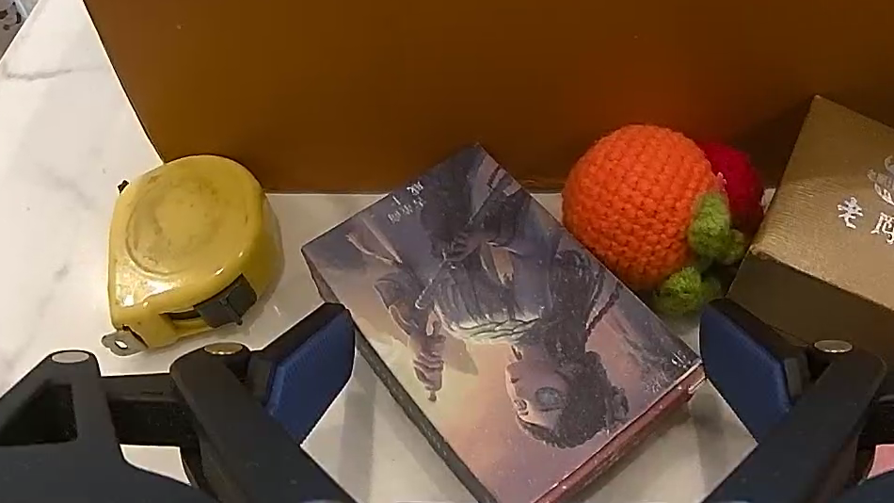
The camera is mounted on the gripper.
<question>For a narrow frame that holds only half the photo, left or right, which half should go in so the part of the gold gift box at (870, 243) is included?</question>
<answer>right</answer>
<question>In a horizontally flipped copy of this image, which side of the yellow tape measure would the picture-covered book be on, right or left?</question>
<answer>left</answer>
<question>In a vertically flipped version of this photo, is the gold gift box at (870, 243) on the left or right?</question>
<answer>right</answer>
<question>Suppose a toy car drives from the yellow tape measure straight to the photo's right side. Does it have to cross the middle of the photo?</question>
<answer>yes</answer>
